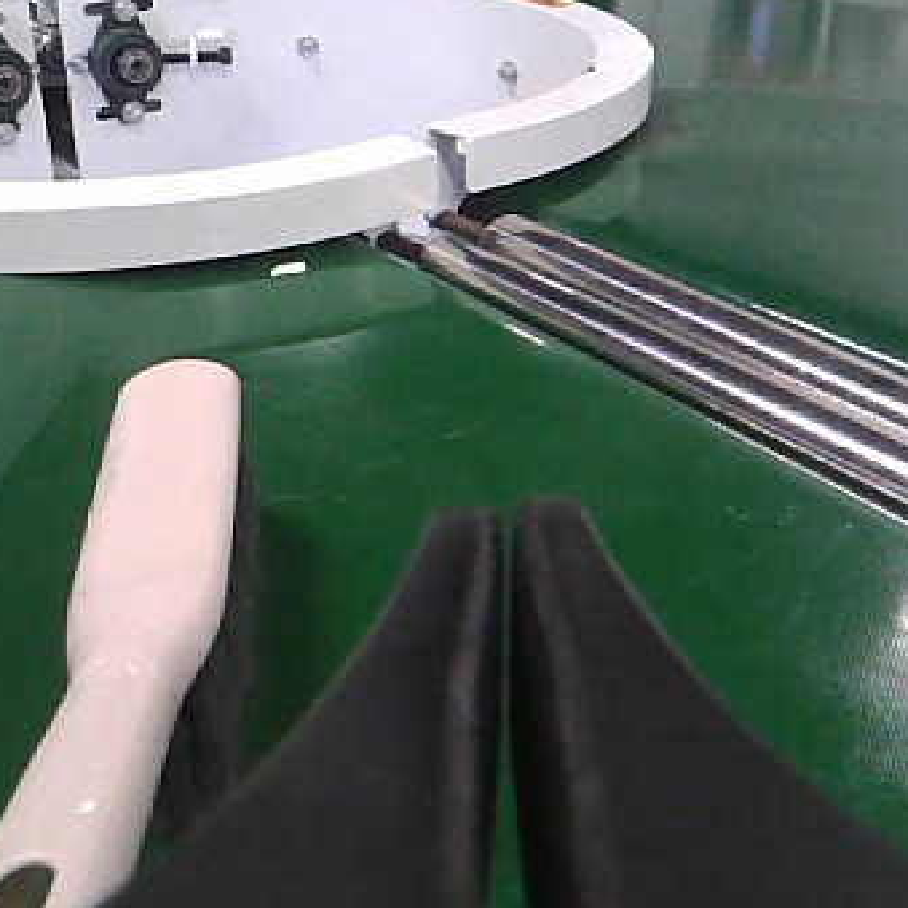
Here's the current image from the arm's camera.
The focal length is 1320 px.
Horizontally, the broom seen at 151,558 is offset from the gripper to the left.
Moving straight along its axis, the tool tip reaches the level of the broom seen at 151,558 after 0.177 metres.
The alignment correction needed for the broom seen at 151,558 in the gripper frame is 0.083 metres left and 0.112 metres down.
